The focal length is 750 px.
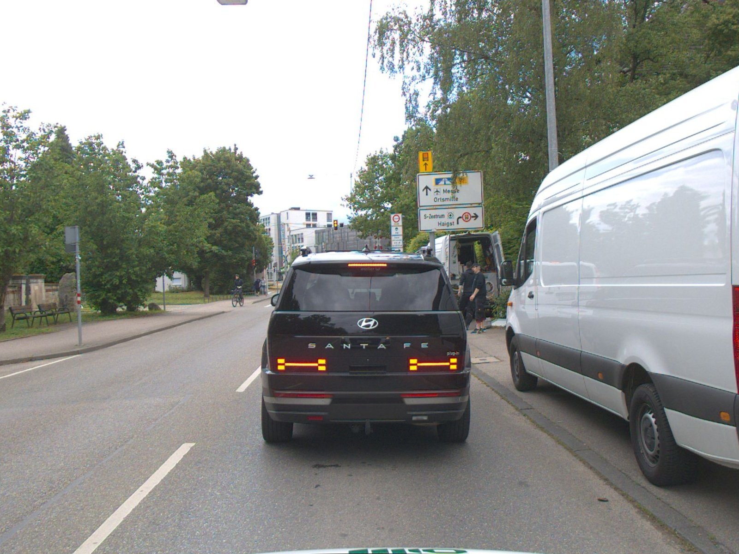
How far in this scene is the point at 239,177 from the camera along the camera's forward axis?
59.1 m

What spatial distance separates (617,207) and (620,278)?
583mm

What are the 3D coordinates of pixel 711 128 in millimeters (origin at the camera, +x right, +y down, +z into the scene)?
(2071, -855, 4504)

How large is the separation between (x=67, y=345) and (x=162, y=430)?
13.7 metres

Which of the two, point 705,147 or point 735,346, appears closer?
point 735,346

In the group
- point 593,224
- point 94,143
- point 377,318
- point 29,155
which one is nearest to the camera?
point 377,318

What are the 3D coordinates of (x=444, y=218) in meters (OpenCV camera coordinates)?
(2.30, -1.73, 22.94)

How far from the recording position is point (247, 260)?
61453 mm

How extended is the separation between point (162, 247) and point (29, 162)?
1060cm

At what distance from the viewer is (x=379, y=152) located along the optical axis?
63172 millimetres

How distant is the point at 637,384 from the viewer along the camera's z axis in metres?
5.88

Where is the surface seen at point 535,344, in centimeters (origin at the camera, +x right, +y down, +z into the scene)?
(194, 75, 875)

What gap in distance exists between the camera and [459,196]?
22861 mm

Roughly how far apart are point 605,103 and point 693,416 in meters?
15.0

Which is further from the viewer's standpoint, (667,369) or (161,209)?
(161,209)

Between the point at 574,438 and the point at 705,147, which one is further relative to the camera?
the point at 574,438

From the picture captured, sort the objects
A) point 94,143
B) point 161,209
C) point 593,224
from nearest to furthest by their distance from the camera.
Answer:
point 593,224 < point 94,143 < point 161,209

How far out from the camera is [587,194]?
22.4 ft

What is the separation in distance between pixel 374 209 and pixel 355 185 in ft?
8.16

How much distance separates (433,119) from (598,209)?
753 inches

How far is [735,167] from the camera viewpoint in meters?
4.21

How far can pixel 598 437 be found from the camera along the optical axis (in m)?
6.81

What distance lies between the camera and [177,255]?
36459 mm
